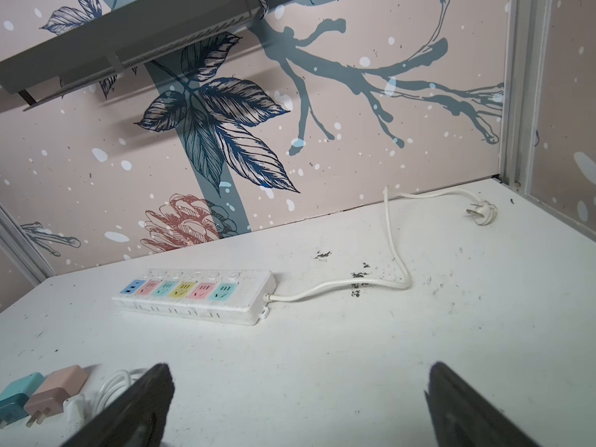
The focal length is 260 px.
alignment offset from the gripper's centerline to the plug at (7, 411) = Left 35.5 centimetres; down 24.3 centimetres.
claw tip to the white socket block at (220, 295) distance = 30.3 centimetres.
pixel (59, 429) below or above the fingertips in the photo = Below.
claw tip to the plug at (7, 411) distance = 44.9 centimetres.
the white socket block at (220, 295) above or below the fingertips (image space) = Above.
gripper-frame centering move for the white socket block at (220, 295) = Left 11.0 centimetres; down 16.3 centimetres.
